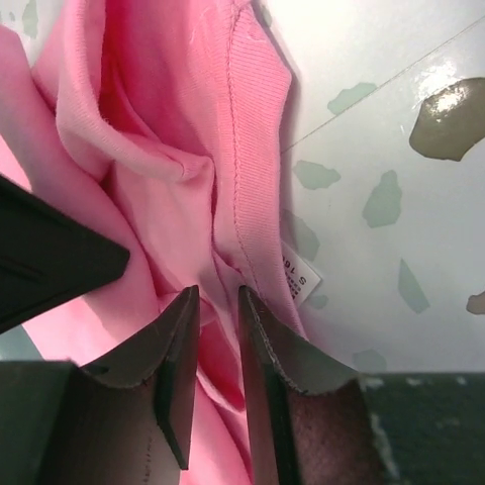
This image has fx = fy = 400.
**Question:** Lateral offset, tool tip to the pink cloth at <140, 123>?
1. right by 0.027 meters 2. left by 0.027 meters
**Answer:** 2

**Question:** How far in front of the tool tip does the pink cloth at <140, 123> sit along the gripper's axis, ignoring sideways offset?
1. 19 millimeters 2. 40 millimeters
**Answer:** 2

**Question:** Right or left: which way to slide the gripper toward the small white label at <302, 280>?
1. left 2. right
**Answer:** 2

